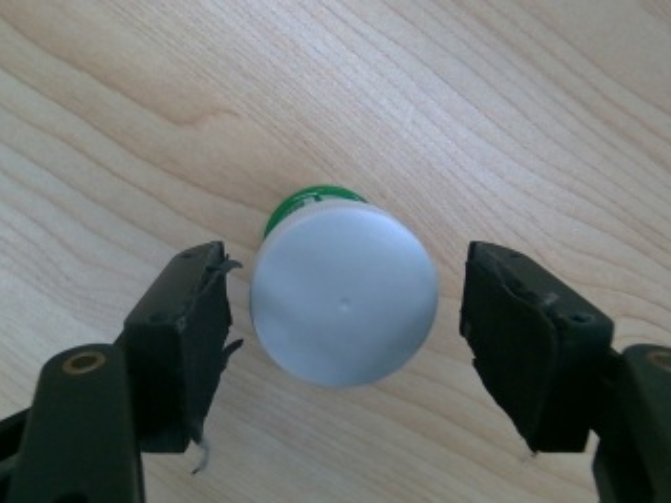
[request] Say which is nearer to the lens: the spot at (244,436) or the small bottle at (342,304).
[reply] small bottle at (342,304)
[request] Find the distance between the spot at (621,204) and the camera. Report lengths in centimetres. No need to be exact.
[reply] 15
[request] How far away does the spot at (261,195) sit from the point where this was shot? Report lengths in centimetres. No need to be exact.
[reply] 14
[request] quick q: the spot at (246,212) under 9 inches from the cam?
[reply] Yes.
